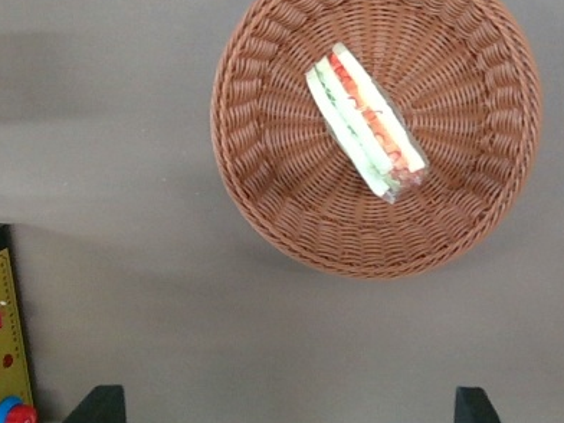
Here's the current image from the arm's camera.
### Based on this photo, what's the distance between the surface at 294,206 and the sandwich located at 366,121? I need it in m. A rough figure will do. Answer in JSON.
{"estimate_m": 0.14}

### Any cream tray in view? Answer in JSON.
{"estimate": false}

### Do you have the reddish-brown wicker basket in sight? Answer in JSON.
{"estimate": true}

